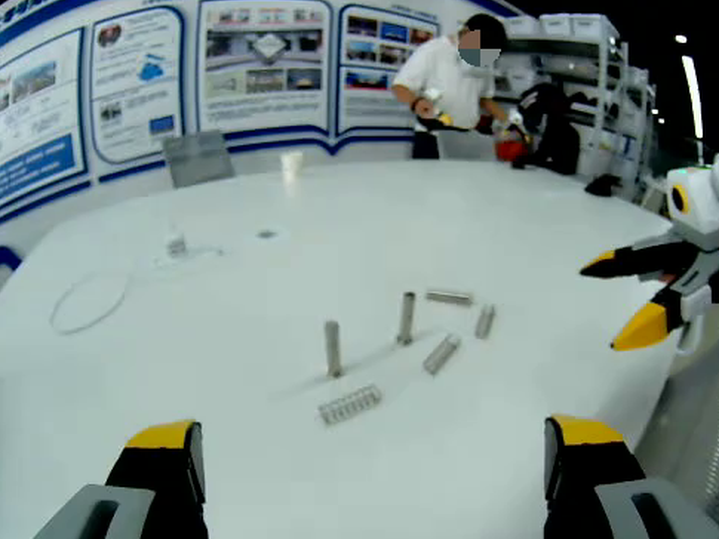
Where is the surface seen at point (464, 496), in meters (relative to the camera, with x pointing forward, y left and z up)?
(0.169, -0.072, -0.159)

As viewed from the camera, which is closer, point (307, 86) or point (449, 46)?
point (449, 46)

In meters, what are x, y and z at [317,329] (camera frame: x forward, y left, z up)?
(0.336, 0.045, -0.065)

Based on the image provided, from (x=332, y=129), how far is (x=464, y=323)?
2.245m

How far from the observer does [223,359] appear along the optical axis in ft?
0.948

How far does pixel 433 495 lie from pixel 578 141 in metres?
2.602

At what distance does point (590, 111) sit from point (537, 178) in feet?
3.413

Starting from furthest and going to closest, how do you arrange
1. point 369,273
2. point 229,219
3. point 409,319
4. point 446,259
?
point 229,219
point 446,259
point 369,273
point 409,319

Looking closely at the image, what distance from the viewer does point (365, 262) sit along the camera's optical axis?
1.541 feet

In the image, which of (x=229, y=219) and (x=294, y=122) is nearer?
(x=229, y=219)

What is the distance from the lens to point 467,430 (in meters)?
0.221

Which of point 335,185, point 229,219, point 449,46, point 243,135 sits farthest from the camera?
point 243,135

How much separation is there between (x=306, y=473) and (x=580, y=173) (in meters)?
2.571

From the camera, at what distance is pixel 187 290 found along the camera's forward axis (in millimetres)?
394

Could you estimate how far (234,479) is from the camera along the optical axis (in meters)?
0.179

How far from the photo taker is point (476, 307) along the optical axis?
0.373 metres

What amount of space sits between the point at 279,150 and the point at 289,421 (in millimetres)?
2221

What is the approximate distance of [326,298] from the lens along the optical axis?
15.30 inches

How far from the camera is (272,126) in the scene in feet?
6.641

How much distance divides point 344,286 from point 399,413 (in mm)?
206

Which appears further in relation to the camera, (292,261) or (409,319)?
(292,261)

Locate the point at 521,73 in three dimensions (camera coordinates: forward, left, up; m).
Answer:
(2.050, -1.362, 1.696)

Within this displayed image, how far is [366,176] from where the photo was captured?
0.995 meters
